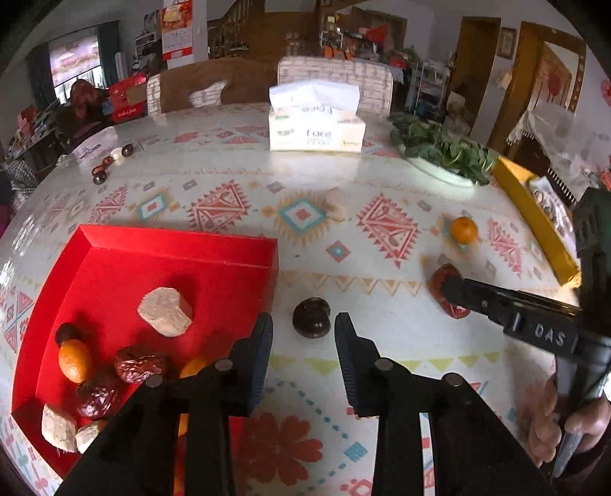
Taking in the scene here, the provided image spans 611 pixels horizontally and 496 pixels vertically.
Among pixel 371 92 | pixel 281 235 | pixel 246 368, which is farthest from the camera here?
pixel 371 92

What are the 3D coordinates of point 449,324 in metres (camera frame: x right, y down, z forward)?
(0.119, 0.062, 0.162)

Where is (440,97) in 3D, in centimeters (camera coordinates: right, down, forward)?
(199.6, -227.7, 257.3)

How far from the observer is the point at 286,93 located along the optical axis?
0.911ft

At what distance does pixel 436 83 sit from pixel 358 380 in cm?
393.3

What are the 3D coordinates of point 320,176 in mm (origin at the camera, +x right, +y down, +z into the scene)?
(18, -88, 281)

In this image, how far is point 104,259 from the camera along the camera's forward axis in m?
0.18

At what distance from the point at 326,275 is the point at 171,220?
170 millimetres

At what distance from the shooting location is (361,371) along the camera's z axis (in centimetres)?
6.6

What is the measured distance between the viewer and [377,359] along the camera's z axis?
0.07 m

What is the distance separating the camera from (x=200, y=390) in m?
0.06

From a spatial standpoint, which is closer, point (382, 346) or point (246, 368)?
point (246, 368)

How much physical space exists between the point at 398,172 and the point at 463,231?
0.14 m

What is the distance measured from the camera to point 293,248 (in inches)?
8.05

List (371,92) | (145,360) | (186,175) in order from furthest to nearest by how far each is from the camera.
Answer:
1. (371,92)
2. (186,175)
3. (145,360)

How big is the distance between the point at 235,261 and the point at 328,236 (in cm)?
8.7

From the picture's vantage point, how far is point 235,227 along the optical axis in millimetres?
217

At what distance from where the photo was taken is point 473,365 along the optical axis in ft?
0.45

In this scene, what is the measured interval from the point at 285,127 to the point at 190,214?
0.17 meters

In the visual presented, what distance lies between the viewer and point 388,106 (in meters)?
0.69

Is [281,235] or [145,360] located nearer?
[145,360]

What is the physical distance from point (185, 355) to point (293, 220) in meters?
0.15

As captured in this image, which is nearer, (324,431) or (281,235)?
(324,431)
